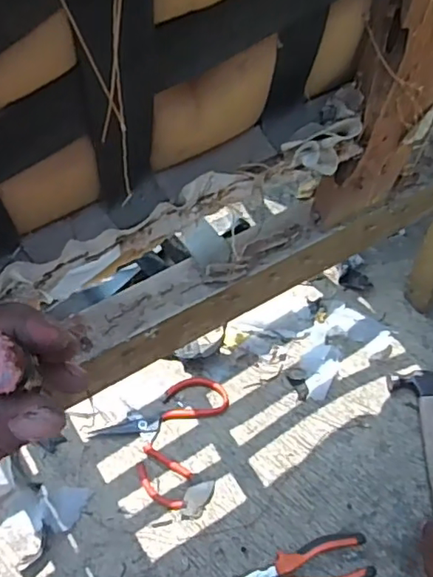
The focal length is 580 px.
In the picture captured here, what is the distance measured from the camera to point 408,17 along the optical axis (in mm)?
260

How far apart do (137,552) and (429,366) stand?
0.429m

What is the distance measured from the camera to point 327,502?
662 mm

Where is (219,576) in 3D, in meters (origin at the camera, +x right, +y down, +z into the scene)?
(0.003, 0.316, 0.619)

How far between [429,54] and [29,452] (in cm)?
58.2

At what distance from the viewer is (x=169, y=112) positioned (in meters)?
0.259

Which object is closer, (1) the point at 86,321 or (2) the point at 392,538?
(1) the point at 86,321

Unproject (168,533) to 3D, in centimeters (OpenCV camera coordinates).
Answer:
(-5.3, 27.5, 63.5)

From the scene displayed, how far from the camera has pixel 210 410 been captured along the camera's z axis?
70.2 cm

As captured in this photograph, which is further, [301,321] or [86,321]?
[301,321]

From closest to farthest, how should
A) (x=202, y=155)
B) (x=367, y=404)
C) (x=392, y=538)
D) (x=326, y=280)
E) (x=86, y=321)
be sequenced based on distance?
1. (x=202, y=155)
2. (x=86, y=321)
3. (x=392, y=538)
4. (x=367, y=404)
5. (x=326, y=280)

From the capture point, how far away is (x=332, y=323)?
755 millimetres

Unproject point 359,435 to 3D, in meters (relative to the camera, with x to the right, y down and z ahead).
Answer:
(0.175, 0.180, 0.699)

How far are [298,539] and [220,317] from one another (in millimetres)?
355

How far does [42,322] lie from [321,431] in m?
0.541

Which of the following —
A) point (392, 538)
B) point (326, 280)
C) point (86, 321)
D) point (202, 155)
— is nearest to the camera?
point (202, 155)

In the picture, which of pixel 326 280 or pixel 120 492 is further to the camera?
pixel 326 280

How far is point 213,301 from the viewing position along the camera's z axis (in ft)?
1.314

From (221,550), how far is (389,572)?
0.190 metres

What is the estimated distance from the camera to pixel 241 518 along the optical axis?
646mm

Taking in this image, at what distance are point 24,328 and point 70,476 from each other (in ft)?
1.635

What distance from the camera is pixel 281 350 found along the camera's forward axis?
2.431 feet

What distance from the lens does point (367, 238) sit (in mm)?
463
